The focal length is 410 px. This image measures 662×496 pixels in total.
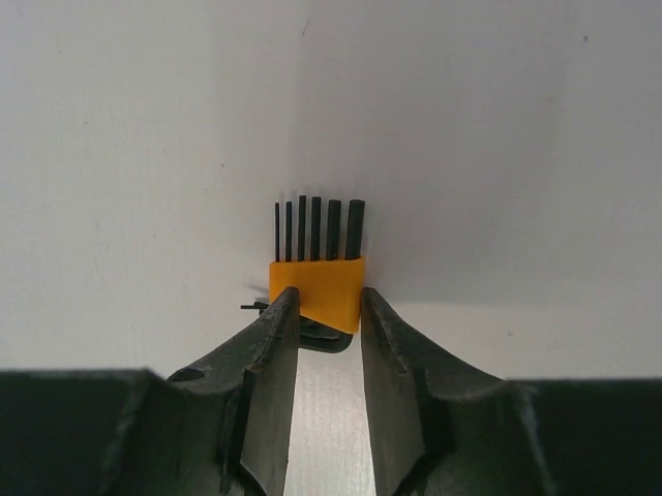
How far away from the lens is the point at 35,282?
19.3 centimetres

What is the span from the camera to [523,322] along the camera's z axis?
14.3 centimetres

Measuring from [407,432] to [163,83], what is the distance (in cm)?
14.8

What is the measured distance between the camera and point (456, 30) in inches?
4.89

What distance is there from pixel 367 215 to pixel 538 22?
0.079 m

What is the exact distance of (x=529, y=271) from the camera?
0.138 m

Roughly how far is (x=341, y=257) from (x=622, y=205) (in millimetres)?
92

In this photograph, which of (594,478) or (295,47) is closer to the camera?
(594,478)

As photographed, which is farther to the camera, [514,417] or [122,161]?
[122,161]

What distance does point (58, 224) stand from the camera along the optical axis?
18.0 centimetres

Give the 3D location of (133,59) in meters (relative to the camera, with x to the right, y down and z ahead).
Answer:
(-0.076, -0.071, 0.151)

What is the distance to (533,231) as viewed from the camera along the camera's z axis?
0.441 ft

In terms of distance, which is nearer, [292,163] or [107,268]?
[292,163]

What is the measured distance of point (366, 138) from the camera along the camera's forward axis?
0.455 ft

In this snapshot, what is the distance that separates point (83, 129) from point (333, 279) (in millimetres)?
121

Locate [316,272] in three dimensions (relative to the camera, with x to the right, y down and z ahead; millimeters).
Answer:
(-7, 9, 146)

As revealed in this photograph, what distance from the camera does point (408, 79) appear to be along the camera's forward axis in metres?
0.131

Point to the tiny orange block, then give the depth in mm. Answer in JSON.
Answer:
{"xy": [322, 284], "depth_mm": 146}
